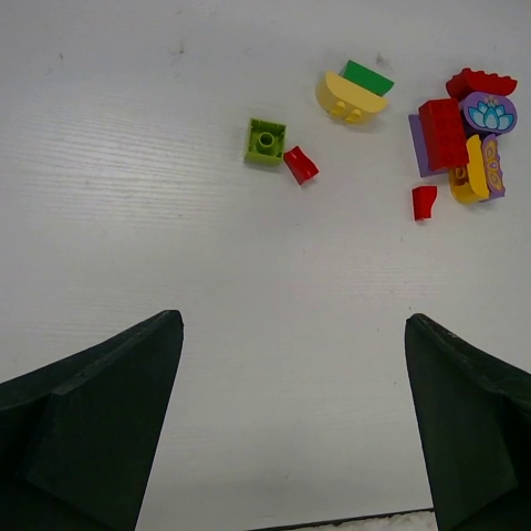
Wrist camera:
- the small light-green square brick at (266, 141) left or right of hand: left
